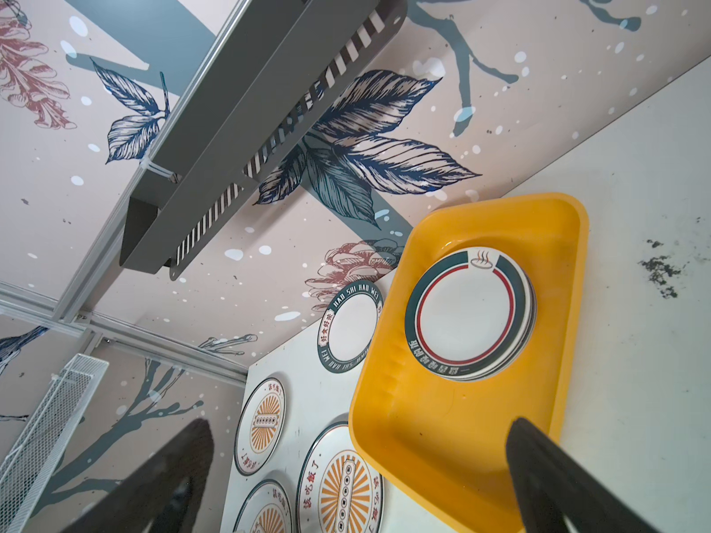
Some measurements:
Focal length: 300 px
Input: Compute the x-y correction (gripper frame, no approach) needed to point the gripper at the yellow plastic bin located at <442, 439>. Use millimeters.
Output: Shift 110 mm to the right and 276 mm down.
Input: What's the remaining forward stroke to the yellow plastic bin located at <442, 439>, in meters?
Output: About 0.185 m, forward only.
